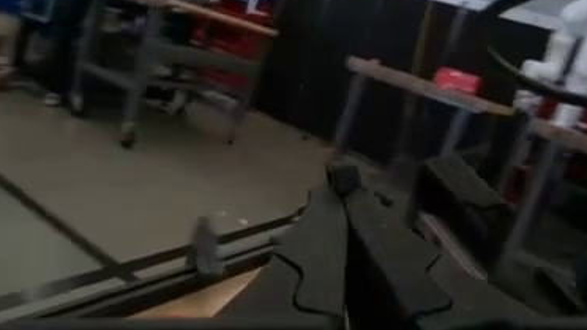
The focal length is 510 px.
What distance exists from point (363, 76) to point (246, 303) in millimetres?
2714

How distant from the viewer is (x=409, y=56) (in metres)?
4.206

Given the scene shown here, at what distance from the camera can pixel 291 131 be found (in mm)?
5072

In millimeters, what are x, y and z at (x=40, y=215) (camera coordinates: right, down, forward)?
(-1046, 206, 2143)

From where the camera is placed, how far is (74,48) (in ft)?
11.571

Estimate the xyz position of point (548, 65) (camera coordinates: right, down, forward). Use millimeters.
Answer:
(1133, -441, 2214)

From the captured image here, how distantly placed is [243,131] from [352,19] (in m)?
1.388

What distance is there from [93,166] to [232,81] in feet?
5.452

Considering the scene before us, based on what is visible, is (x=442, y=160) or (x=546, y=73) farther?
(x=546, y=73)

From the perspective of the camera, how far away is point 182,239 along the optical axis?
7.631ft

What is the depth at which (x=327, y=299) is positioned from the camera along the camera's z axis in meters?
0.064

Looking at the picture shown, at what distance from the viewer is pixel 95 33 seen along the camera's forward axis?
3.428m

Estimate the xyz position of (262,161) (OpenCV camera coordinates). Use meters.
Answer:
(-0.227, -0.029, 3.845)

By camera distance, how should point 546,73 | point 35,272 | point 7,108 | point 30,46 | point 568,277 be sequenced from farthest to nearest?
1. point 30,46
2. point 7,108
3. point 546,73
4. point 35,272
5. point 568,277

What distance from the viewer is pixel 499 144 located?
3.269m

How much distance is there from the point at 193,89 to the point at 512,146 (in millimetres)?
2363

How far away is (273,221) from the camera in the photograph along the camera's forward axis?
283.8cm

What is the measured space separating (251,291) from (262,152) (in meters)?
4.027

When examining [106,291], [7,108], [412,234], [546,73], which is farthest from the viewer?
[7,108]

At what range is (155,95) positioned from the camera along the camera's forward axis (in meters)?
4.226

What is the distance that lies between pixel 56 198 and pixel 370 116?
2223 millimetres

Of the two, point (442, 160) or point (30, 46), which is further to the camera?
point (30, 46)
